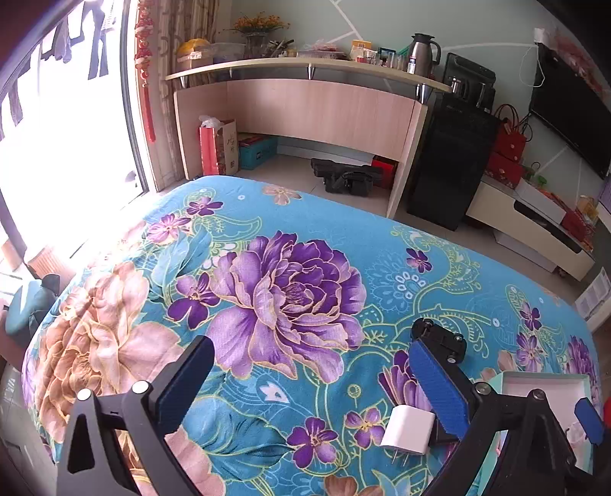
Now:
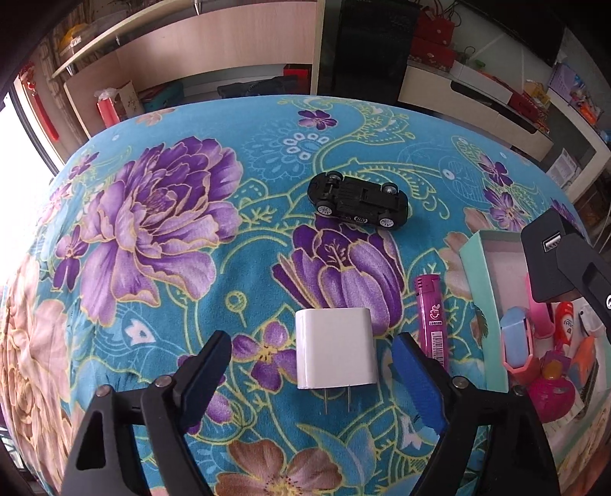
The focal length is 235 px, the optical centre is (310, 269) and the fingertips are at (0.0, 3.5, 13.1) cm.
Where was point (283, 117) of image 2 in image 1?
[395, 250]
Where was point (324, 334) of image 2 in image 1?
[407, 421]
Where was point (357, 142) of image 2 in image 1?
[443, 289]
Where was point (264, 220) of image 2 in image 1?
[378, 341]
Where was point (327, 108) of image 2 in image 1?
[426, 250]
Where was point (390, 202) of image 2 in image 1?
[457, 347]
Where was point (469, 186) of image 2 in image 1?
[507, 332]
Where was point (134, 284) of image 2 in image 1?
[273, 355]
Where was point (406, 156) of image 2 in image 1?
[472, 305]
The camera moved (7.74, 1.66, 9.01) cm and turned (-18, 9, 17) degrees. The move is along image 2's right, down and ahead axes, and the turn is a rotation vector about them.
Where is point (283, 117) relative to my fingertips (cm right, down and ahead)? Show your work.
Match in image 1: (395, 250)
Lens distortion: too large to triangulate
Depth by eye ≈ 22.6 cm
Right of the camera ≈ -3.0 cm
Down from the camera ≈ -17.3 cm
Offset = (right, down, depth) − fingertips = (-3.0, -17.3, 22.6) − (0.0, 3.5, 13.1) = (-3.0, -20.8, 9.5) cm
Between the fingers? no
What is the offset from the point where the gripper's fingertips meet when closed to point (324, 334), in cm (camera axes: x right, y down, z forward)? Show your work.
Match in image 1: (407, 421)
Lens distortion: too large to triangulate
Depth by eye ≈ 11.5 cm
Right of the camera = (x − centre x) × depth ÷ focal length = (324 − 310) × 11.5 ÷ 235 = 0.7 cm
Down from the camera = (y − centre y) × depth ÷ focal length = (334 − 269) × 11.5 ÷ 235 = 3.2 cm
Offset = (right, down, depth) − fingertips = (0.7, 3.2, 11.5) − (0.0, 3.5, 13.1) = (0.7, -0.3, -1.6) cm
Between the fingers? yes
